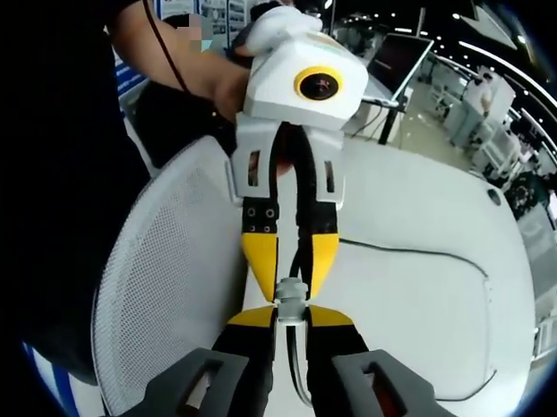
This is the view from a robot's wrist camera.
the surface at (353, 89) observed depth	9.2 centimetres
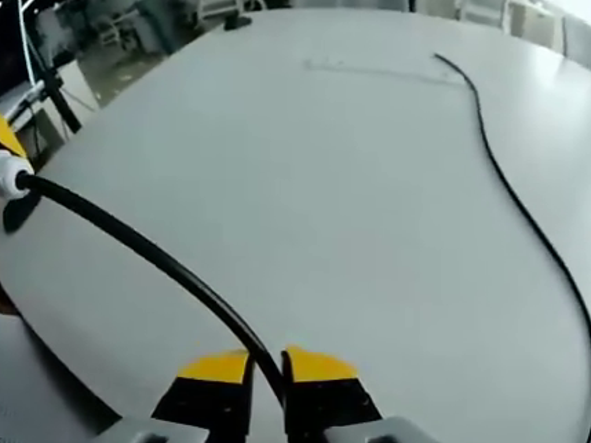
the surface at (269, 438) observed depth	15.9 centimetres
